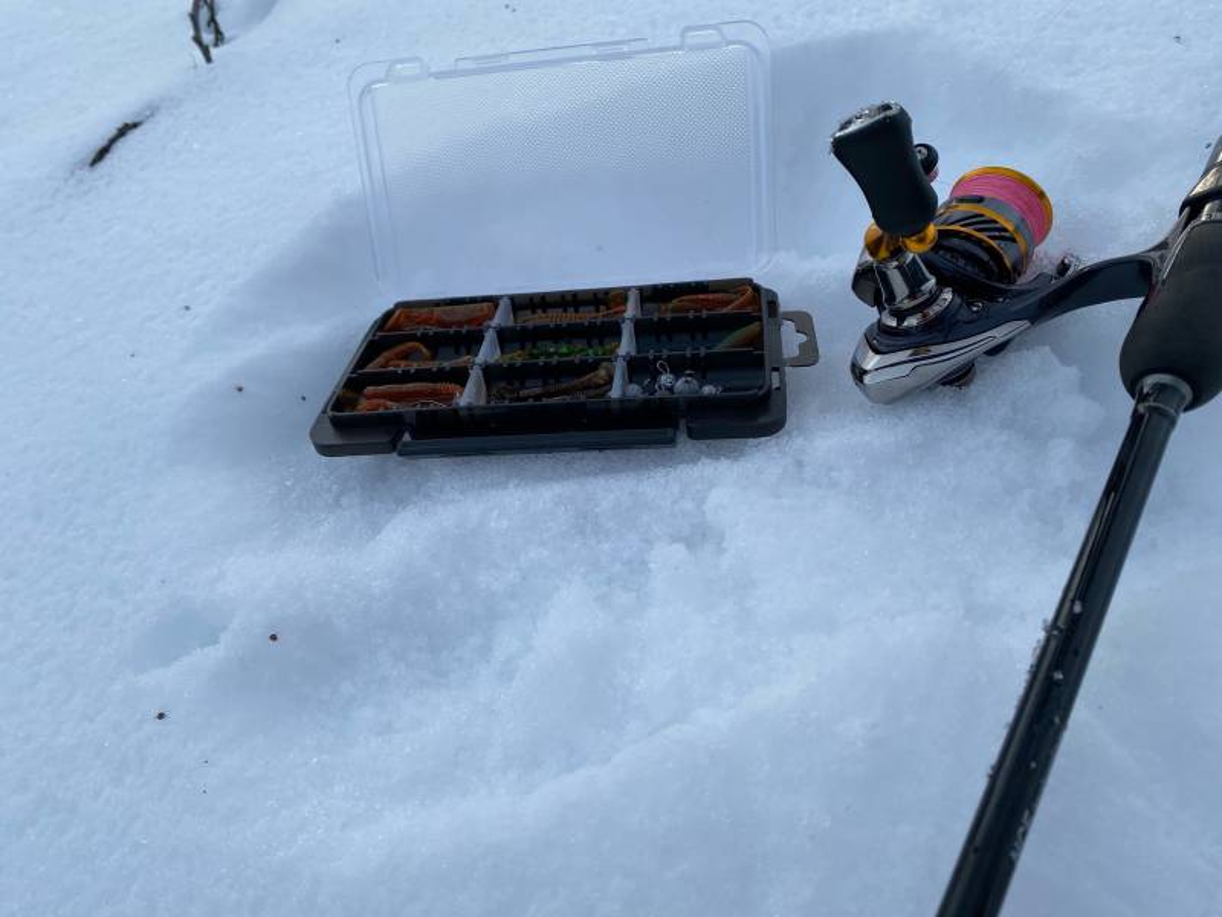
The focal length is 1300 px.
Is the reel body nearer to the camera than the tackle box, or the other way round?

The reel body.

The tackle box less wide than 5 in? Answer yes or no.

No.

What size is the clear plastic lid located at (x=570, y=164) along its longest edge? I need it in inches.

About 6.5 in.

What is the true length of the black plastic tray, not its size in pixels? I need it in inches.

About 7.1 in.

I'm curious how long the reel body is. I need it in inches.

About 4.5 in.

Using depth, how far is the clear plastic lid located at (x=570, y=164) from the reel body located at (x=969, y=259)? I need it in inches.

About 6.9 in.

